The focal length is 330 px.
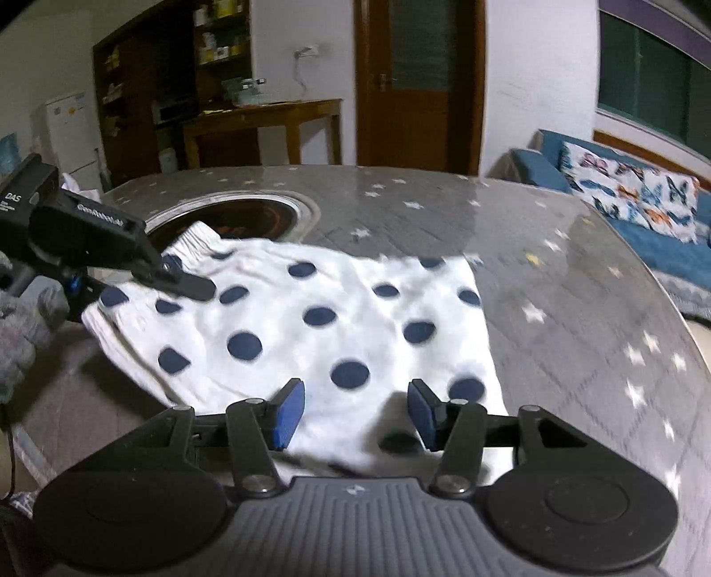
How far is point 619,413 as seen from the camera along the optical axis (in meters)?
0.160

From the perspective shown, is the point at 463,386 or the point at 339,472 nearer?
the point at 339,472

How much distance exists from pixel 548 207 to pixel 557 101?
73.34 inches

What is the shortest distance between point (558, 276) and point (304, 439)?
29.7 centimetres

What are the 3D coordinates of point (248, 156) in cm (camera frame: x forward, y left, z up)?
(241.8, 87.6, 125.0)

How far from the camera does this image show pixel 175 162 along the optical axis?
10.134 feet

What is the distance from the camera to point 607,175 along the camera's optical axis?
57.05 inches

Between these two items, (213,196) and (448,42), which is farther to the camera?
(448,42)

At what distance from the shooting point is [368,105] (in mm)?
1995

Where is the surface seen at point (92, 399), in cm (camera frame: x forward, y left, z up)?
(18.1, 19.5, -6.8)

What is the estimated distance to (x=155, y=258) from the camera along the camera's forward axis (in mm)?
184

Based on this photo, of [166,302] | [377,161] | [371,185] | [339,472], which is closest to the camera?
[339,472]

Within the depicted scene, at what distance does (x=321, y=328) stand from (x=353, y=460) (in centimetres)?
9.3

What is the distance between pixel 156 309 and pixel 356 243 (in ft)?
0.719

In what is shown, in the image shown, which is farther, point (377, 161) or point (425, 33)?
point (377, 161)

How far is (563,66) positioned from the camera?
135.6 cm

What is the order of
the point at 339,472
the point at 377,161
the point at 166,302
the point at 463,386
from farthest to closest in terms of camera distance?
the point at 377,161, the point at 166,302, the point at 463,386, the point at 339,472

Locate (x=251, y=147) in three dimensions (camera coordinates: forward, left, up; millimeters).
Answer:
(2359, 832, 1297)

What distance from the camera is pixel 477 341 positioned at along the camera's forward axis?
0.625 feet

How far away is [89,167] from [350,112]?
2.797m

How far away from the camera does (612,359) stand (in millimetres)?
198

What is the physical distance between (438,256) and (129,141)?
3940mm
